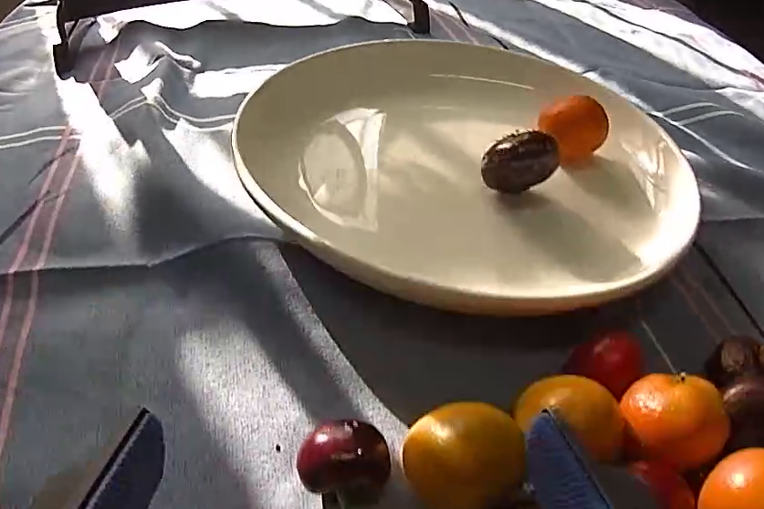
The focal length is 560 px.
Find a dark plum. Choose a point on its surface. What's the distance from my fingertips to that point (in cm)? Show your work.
Where the fingertips would meet: pixel (343, 418), depth ≈ 13.1 cm
Dark plum: pixel (343, 460), depth ≈ 16.3 cm
Forward = object depth − fingertip depth = 16.3 − 13.1 = 3.2 cm
Right of the fingertips ≈ 0.0 cm
Down from the fingertips ≈ 2.2 cm
Distance = √(forward² + right² + down²) = √(3.2² + 0.0² + 2.2²) = 3.9 cm
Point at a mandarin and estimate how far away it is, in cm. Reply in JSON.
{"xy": [574, 127], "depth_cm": 29.7}
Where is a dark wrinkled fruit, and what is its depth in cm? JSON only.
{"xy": [519, 161], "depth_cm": 26.9}
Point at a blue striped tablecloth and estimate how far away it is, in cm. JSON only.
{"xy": [31, 330], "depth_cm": 22.2}
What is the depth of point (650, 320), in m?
0.23
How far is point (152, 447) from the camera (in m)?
0.11
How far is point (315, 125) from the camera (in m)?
0.33
